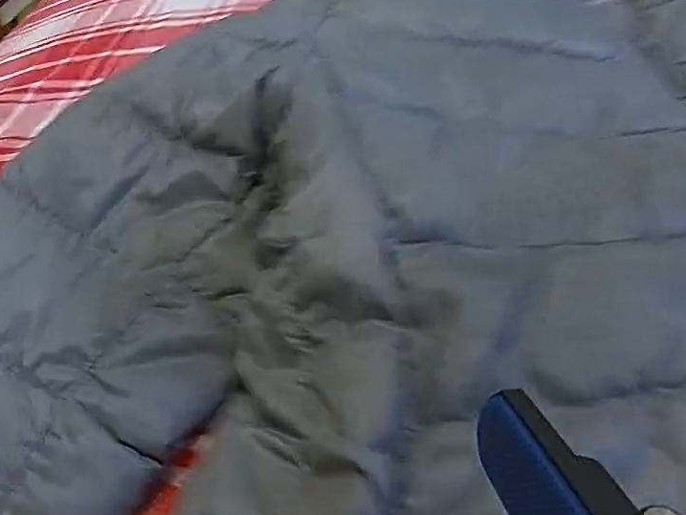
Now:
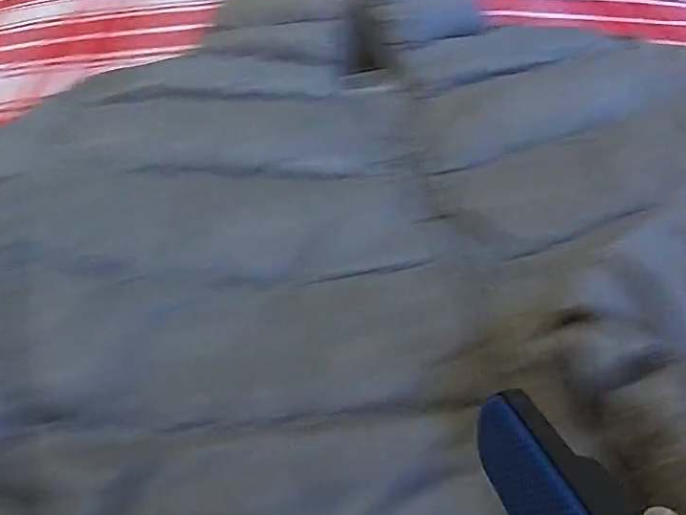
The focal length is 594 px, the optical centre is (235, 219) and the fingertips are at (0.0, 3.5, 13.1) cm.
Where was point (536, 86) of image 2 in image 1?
out of view
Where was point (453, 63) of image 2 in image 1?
out of view
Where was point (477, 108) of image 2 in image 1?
out of view
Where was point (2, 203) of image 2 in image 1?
[307, 56]
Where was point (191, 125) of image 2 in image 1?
[460, 10]
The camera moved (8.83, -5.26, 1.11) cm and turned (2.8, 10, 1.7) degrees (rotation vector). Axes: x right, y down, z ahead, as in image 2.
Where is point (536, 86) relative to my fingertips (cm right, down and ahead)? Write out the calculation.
Same point in image 1: out of view, so can't triangulate
Estimated depth ≈ 27.3 cm
Right of the camera ≈ 15.5 cm
Down from the camera ≈ -6.8 cm
From the fingertips = (right, down, depth) − fingertips = (15.5, -6.8, 27.3) − (0.0, 3.5, 13.1) = (15.5, -10.3, 14.2) cm
Between the fingers? no
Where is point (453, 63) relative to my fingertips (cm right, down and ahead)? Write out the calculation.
Same point in image 1: out of view, so can't triangulate
Estimated depth ≈ 30.7 cm
Right of the camera ≈ 12.2 cm
Down from the camera ≈ -8.7 cm
From the fingertips = (right, down, depth) − fingertips = (12.2, -8.7, 30.7) − (0.0, 3.5, 13.1) = (12.2, -12.2, 17.6) cm
Between the fingers? no
